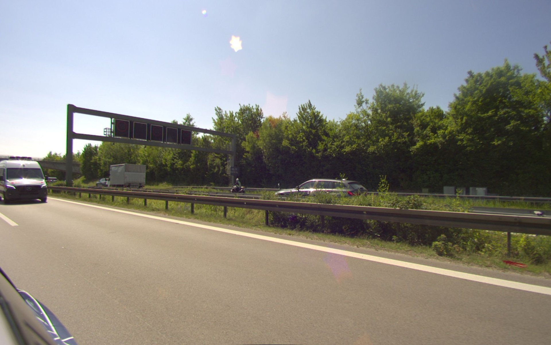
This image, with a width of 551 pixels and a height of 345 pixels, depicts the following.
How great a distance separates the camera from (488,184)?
23.5 metres

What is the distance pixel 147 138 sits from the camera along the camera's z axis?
32654 millimetres

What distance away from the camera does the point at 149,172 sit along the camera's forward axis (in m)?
34.4

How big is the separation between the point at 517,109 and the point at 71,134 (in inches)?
1552

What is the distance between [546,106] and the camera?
78.0ft

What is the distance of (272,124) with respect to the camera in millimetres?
39131

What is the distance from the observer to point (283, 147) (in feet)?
118

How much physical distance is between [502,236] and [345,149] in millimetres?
24579

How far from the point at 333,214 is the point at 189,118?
56.8 meters

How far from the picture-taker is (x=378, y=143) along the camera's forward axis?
2905cm

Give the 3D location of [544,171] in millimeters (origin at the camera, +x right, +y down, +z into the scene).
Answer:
(20230, 18, 21164)

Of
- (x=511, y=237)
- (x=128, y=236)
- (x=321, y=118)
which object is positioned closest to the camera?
(x=511, y=237)

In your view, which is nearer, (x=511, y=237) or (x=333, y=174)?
(x=511, y=237)

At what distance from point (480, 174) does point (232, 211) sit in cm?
2242

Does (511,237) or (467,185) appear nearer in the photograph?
(511,237)

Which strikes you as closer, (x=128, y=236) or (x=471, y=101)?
(x=471, y=101)

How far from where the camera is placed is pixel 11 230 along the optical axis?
337 inches

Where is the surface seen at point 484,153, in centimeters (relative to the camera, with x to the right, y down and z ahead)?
(1825, -145, 2449)

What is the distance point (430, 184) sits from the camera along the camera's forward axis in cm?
2602

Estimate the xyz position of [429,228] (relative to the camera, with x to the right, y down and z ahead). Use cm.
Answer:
(337, 118, 610)

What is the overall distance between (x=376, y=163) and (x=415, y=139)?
421 cm

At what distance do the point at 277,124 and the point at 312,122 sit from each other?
16.9 feet

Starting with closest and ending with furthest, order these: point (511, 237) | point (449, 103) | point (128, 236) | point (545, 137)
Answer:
point (511, 237)
point (545, 137)
point (449, 103)
point (128, 236)
